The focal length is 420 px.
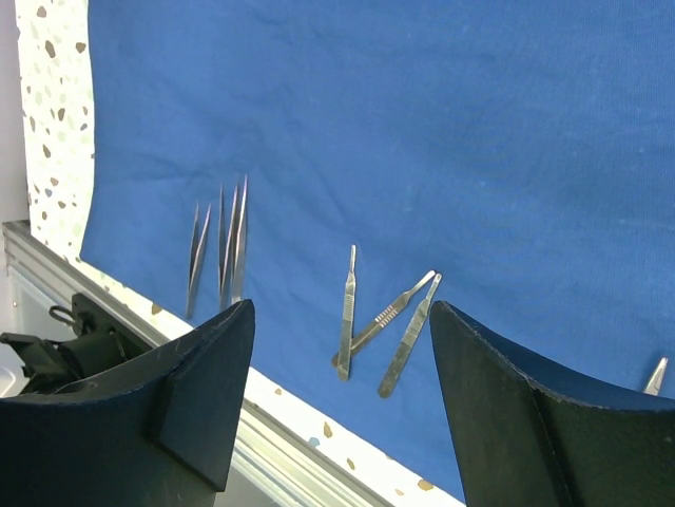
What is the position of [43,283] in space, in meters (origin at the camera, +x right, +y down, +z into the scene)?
(-0.464, 0.036, 0.630)

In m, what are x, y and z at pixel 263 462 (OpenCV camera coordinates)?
(-0.093, 0.227, 0.465)

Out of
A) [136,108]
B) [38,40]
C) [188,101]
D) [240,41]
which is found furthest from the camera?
[38,40]

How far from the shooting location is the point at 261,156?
0.350 meters

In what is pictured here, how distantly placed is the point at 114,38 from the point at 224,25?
0.144 meters

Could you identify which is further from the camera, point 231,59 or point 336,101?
point 231,59

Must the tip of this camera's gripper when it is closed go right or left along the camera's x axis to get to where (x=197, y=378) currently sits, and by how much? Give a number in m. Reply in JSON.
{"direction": "left", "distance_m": 0.031}

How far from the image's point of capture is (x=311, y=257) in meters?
0.351

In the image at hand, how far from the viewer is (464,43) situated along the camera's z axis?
0.823ft

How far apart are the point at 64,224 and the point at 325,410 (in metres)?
0.444

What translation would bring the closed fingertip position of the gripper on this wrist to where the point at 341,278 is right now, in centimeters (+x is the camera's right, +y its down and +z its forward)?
(-0.2, -0.3, 19.1)

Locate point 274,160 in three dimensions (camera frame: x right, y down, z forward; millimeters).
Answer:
(-59, -83, 344)

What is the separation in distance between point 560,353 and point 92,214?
1.630 ft

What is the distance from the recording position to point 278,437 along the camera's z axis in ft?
1.445

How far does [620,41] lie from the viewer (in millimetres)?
213

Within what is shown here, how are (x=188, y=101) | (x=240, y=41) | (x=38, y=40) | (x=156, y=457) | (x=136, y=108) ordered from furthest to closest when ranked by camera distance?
1. (x=38, y=40)
2. (x=136, y=108)
3. (x=188, y=101)
4. (x=240, y=41)
5. (x=156, y=457)

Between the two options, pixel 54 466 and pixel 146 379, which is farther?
pixel 146 379

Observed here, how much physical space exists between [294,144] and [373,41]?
0.316 feet

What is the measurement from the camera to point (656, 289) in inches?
9.16

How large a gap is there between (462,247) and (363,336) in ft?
0.376

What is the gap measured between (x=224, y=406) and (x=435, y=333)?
0.071 metres

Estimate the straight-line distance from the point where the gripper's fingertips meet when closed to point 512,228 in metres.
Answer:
0.162

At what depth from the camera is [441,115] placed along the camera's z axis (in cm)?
26.9

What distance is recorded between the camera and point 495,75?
0.247 metres

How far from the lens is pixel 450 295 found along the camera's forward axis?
297 millimetres

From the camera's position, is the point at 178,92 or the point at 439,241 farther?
the point at 178,92

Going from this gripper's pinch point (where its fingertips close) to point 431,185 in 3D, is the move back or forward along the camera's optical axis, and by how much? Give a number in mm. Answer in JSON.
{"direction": "forward", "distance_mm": 134}
